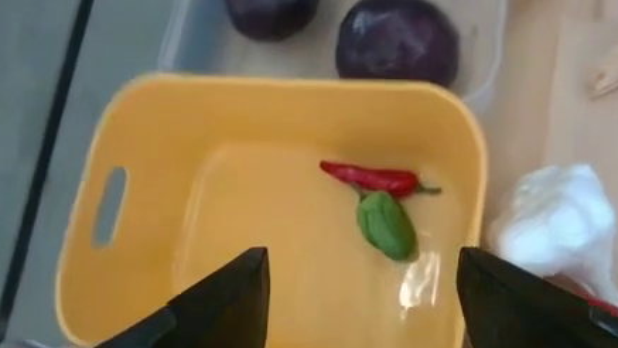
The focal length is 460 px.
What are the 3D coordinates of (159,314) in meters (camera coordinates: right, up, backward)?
(-0.024, -0.022, -0.072)

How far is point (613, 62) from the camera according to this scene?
22.5 cm

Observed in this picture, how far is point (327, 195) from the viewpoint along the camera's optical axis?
277 millimetres

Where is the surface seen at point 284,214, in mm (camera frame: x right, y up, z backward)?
(-15, -25, -285)

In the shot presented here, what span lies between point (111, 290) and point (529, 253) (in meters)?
0.221

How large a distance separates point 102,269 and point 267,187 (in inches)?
4.22

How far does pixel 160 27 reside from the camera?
5.115 ft

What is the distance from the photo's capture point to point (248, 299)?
0.085m

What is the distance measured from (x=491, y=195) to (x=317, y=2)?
159mm

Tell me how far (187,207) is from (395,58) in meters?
0.166

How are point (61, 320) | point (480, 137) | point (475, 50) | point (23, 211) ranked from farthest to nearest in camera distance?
point (23, 211) → point (475, 50) → point (61, 320) → point (480, 137)

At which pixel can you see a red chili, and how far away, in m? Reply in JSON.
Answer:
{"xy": [371, 176], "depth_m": 0.257}

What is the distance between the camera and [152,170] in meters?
0.283

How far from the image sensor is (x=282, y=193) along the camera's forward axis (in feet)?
0.949

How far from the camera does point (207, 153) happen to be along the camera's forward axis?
305 mm

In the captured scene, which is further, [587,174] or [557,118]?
[557,118]

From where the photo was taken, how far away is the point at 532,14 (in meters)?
0.259

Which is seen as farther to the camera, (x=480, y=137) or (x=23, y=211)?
(x=23, y=211)

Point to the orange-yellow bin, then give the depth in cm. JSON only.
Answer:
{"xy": [218, 201], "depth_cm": 30.5}
